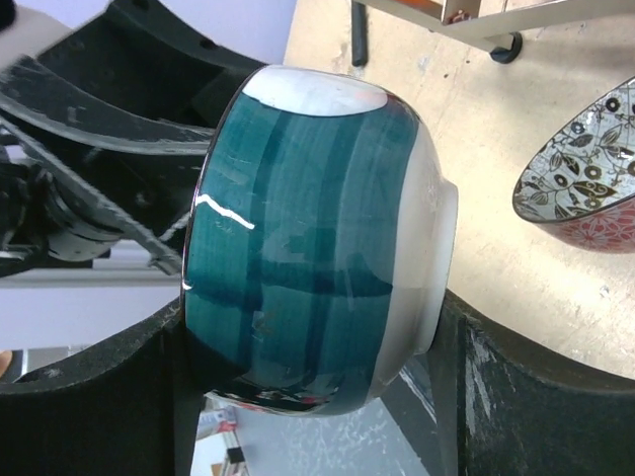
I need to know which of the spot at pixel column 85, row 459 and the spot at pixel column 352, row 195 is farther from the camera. the spot at pixel column 352, row 195
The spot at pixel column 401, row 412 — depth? about 0.405 m
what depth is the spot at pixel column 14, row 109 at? about 0.142 m
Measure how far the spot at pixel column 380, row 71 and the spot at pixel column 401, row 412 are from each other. about 0.343 m
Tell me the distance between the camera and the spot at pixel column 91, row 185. about 0.161 m
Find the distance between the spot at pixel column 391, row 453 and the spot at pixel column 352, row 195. about 0.391 m
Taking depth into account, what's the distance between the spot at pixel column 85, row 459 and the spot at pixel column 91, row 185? about 0.121 m
